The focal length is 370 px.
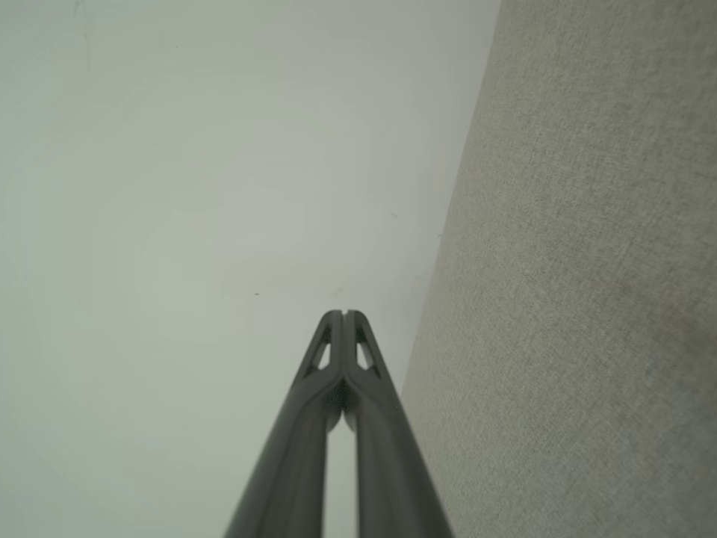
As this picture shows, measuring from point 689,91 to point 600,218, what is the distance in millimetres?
55

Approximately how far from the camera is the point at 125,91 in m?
0.600

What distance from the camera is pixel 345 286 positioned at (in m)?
0.732

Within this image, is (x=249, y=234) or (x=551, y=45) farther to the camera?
(x=249, y=234)

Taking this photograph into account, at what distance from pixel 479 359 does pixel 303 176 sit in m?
0.483

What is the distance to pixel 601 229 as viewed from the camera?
0.559 ft

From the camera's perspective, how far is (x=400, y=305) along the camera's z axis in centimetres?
74.9

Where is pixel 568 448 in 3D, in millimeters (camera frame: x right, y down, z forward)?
(98, 84, 167)

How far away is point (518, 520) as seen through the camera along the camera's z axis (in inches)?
7.68

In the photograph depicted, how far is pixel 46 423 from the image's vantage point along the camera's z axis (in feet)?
2.591

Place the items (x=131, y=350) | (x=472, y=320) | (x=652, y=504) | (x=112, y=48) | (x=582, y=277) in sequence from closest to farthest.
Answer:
(x=652, y=504) < (x=582, y=277) < (x=472, y=320) < (x=112, y=48) < (x=131, y=350)

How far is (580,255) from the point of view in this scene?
0.596 ft

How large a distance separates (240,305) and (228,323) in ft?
0.176

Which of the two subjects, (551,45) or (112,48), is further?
(112,48)

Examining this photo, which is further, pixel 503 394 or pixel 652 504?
pixel 503 394

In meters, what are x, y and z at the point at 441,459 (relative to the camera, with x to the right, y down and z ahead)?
(0.074, 0.171, 0.322)

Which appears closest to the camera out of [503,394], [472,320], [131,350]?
[503,394]

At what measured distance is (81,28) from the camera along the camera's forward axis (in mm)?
563

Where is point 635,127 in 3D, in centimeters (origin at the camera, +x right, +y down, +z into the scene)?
(11.7, -6.0, 16.0)

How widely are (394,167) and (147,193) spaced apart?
1.448 ft

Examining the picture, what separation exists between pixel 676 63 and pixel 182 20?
0.645 metres

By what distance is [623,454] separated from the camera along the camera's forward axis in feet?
0.456

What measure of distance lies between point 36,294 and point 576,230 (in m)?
0.895
